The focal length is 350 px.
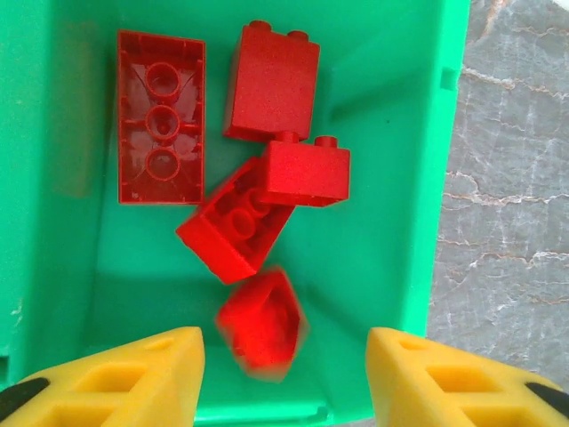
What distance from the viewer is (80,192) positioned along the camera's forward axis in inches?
4.42

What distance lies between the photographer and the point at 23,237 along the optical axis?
78 mm

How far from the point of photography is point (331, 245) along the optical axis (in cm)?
16.0

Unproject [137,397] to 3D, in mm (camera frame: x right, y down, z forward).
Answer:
(-24, 31, 58)

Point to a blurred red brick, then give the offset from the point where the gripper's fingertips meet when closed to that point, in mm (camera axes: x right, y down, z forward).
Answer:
(260, 326), offset (-8, 6, 35)

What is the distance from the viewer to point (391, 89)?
0.408ft

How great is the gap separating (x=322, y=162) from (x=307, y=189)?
12 mm

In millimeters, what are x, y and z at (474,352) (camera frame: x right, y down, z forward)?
(125, 89, 222)

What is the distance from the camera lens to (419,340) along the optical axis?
81mm

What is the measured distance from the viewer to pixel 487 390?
0.07 meters

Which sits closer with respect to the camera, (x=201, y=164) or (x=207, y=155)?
(x=201, y=164)

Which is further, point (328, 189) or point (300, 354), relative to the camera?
point (300, 354)

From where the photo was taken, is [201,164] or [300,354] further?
[300,354]

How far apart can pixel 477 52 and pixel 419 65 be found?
0.12m

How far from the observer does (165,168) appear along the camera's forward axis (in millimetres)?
137

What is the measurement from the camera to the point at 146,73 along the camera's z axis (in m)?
0.13

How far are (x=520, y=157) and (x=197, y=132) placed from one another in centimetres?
20.1

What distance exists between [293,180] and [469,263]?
0.15m
